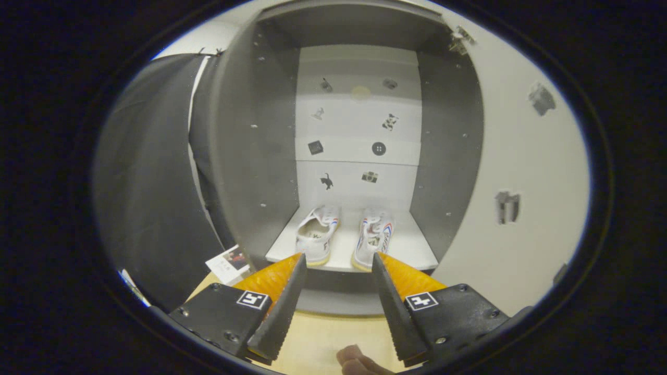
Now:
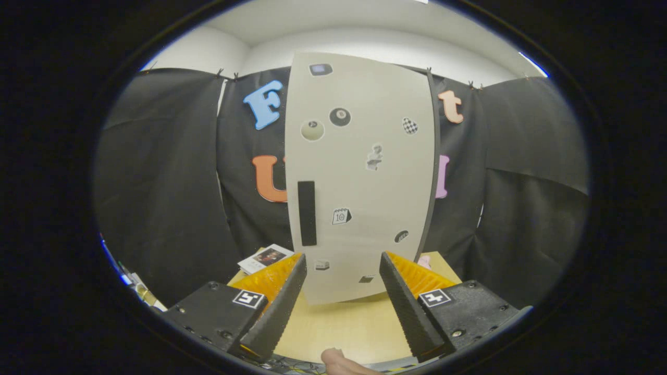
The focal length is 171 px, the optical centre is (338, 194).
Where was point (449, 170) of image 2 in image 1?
hidden
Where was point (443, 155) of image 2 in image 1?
hidden
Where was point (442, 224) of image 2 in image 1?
hidden
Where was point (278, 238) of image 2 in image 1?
hidden
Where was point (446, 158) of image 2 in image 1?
hidden
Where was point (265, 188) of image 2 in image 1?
hidden
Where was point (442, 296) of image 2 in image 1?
on the gripper
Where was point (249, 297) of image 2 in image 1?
on the gripper
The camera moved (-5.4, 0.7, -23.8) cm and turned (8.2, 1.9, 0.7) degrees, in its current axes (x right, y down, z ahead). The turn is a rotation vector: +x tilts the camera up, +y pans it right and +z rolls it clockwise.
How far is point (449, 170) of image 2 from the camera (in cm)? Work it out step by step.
In image 1: hidden, so can't triangulate
Depth by eye: about 90.5 cm
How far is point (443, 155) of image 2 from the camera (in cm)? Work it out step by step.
In image 1: hidden, so can't triangulate
Depth by eye: about 88.6 cm
